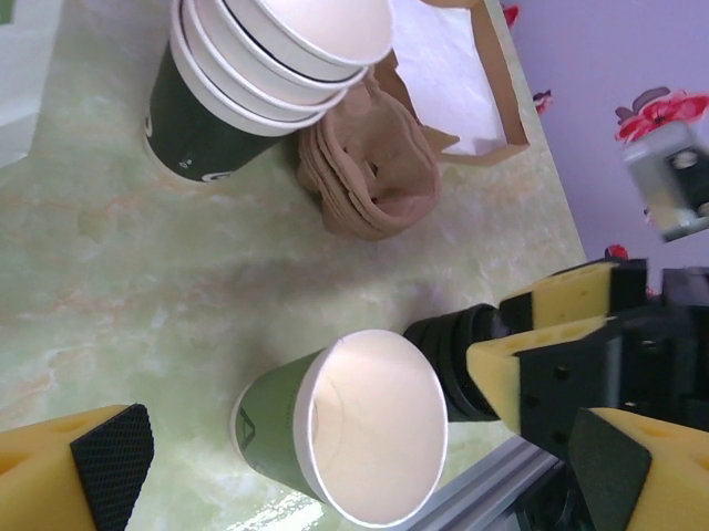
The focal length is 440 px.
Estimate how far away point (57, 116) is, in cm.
25.3
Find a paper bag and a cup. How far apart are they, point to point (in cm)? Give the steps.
Paper bag: pixel (28, 21), depth ~ 15.2 cm
Cup: pixel (343, 425), depth ~ 28.0 cm
Difference across the image ~ 21.8 cm
Depth difference = 28.0 - 15.2 = 12.8 cm
Distance = sqrt(difference across the image**2 + depth difference**2) = sqrt(21.8**2 + 12.8**2) = 25.3 cm
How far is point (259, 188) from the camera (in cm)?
32.8
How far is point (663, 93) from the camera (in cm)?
63.4
